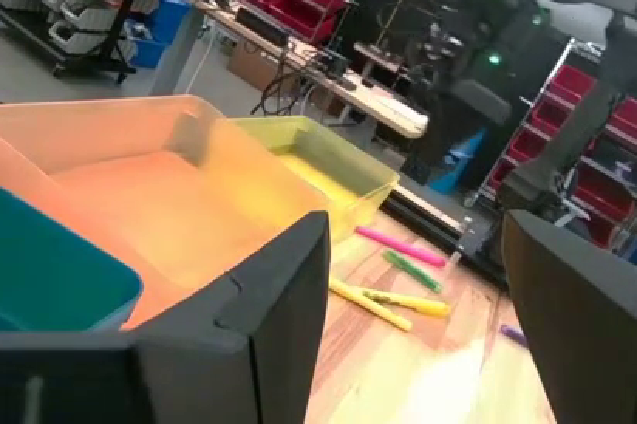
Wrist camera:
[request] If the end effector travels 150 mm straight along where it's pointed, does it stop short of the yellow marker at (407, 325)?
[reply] Yep.
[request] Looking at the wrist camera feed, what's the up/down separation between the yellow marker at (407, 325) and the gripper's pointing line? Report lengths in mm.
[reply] 282 down
